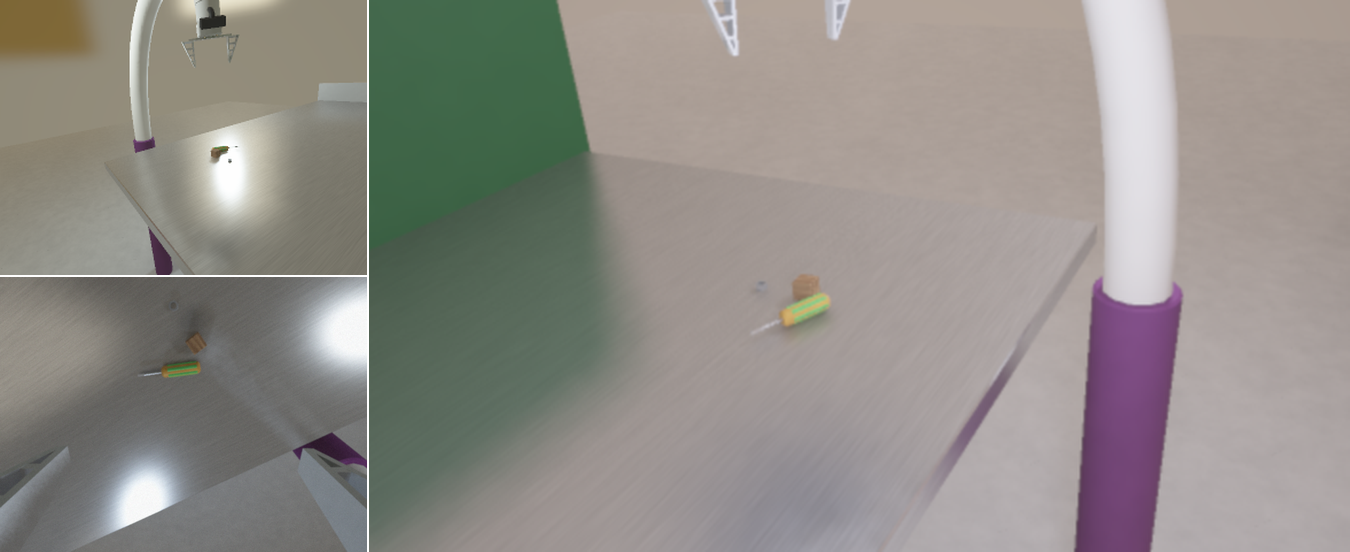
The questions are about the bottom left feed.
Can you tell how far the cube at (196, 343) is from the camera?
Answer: 336 mm.
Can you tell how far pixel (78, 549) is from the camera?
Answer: 1545 mm.
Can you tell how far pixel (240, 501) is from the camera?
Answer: 1350 mm.
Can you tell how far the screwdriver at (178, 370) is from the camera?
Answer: 355 mm.
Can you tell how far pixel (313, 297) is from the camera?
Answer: 329 mm.
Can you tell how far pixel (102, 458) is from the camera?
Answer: 439 mm.
